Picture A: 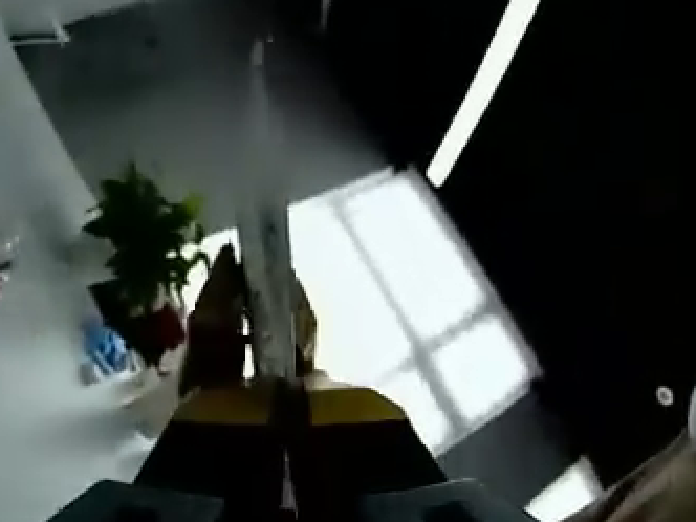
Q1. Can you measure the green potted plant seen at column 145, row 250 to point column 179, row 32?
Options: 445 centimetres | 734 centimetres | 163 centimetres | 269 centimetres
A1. 269 centimetres

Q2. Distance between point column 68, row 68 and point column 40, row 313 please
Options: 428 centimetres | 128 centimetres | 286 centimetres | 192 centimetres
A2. 286 centimetres

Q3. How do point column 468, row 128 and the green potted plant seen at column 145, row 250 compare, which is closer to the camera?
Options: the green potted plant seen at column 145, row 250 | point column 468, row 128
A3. the green potted plant seen at column 145, row 250

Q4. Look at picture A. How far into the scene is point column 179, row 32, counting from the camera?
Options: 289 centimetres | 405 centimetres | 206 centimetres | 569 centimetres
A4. 289 centimetres

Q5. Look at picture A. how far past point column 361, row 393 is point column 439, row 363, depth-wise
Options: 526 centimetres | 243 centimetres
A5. 243 centimetres

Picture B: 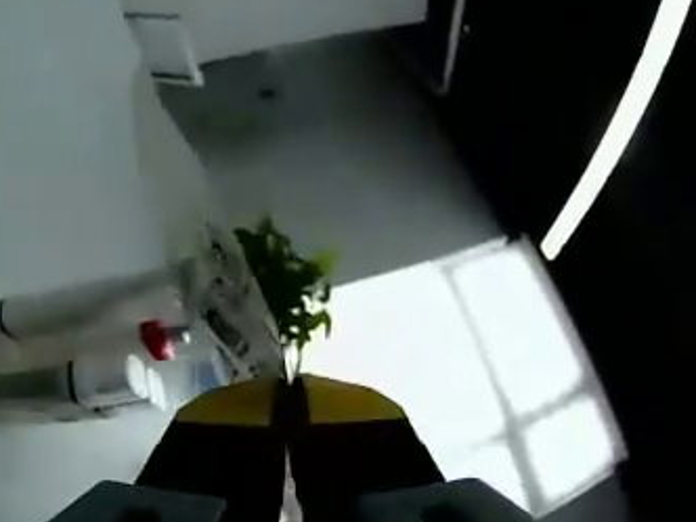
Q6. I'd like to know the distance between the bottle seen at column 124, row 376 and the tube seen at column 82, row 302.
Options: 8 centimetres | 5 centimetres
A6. 5 centimetres

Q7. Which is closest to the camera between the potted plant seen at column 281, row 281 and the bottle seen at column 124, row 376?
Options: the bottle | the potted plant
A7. the bottle

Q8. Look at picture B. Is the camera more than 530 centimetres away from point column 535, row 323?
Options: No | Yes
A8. No

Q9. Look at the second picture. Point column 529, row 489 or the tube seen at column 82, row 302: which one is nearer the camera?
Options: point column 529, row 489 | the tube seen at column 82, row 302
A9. the tube seen at column 82, row 302

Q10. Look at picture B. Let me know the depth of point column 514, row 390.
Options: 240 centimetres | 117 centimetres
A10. 240 centimetres

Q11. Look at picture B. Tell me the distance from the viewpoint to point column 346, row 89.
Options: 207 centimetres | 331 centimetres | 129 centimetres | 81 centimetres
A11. 331 centimetres

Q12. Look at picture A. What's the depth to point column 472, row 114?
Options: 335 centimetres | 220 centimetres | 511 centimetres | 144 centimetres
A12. 220 centimetres

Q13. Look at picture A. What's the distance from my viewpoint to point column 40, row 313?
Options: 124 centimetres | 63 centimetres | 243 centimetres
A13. 63 centimetres

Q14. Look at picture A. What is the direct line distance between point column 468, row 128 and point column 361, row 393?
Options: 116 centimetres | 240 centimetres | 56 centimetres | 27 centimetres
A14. 240 centimetres

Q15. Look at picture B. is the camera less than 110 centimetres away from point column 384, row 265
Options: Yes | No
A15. No

